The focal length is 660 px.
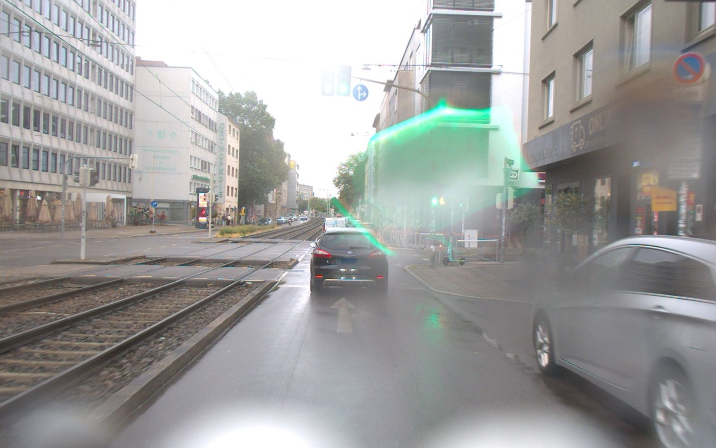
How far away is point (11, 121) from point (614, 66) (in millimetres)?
51745

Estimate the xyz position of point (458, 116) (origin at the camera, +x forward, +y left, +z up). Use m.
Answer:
(41.26, -6.30, 6.41)

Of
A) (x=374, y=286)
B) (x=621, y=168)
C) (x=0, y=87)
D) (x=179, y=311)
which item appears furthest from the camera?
(x=0, y=87)

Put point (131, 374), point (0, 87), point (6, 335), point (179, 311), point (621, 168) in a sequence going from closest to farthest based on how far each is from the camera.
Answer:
point (131, 374) → point (6, 335) → point (179, 311) → point (621, 168) → point (0, 87)

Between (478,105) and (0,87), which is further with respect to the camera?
(0,87)

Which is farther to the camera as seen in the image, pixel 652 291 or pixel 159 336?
pixel 159 336

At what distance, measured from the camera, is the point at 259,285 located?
1652cm

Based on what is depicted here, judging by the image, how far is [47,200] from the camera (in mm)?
61786

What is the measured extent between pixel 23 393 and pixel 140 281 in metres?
11.5

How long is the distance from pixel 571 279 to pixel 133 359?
5124 millimetres

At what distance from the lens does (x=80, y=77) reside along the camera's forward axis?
68.3 meters

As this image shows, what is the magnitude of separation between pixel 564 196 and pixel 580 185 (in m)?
1.54

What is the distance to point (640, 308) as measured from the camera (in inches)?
199

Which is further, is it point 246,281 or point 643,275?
point 246,281

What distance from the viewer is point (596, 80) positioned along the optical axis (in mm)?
17487

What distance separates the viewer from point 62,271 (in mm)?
19995

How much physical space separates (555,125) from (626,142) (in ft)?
20.5

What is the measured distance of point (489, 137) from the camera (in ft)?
136

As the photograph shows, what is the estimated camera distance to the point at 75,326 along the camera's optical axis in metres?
10.5

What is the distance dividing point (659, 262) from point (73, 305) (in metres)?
11.2

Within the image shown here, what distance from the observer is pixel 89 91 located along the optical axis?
7075cm

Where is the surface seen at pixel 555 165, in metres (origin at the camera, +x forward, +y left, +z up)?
(22.18, -6.63, 1.87)

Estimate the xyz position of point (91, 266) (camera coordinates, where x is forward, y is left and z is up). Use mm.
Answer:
(22085, 8906, -1355)
